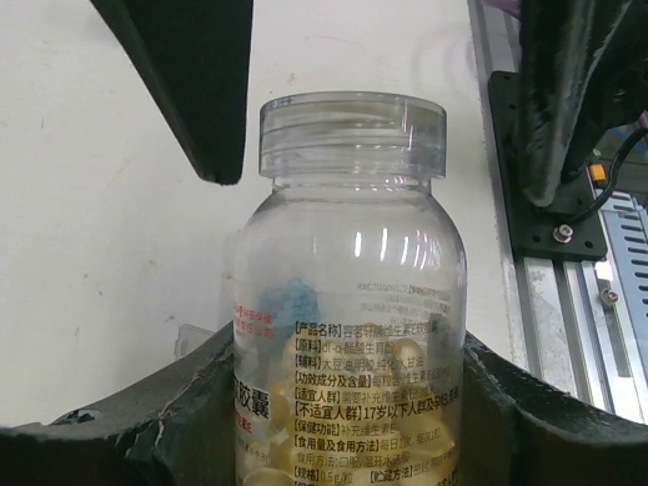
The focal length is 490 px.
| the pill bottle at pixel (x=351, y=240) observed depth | 3.5 inches |
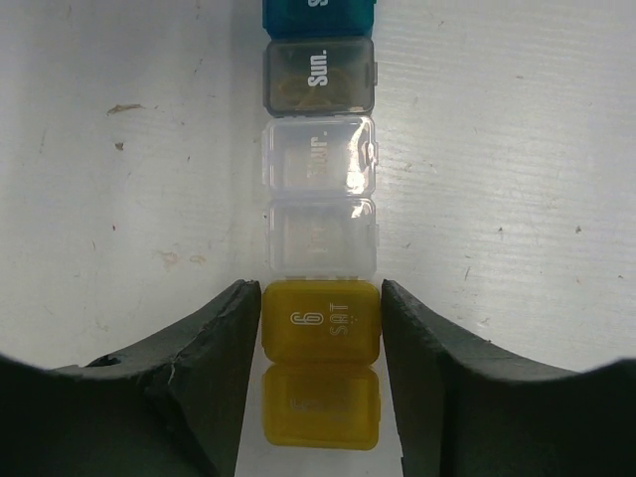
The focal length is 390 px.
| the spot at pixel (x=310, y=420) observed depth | 5.2 inches |
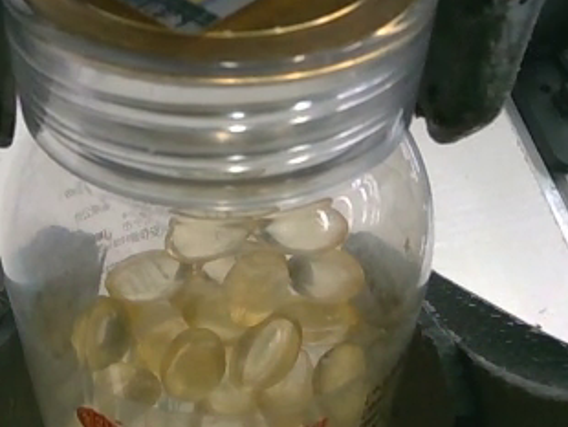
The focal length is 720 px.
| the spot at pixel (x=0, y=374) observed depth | 3.5 inches |
